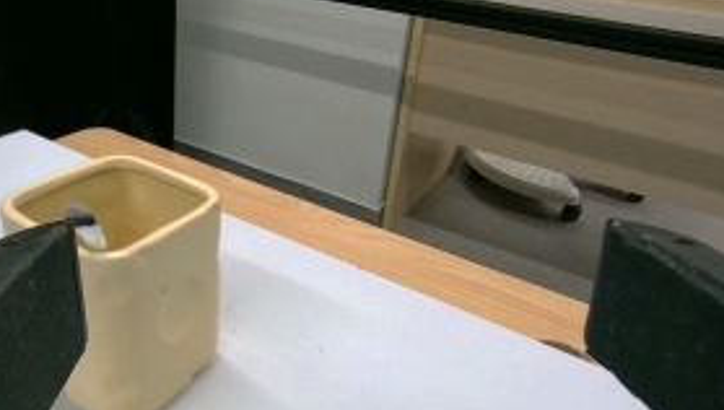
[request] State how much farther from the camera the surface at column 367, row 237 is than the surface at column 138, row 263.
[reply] 27.7cm.
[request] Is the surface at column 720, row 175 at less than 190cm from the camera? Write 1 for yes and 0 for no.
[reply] 1
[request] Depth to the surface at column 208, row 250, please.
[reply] 26.7cm.
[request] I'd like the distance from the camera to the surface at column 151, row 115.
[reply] 162.0cm.
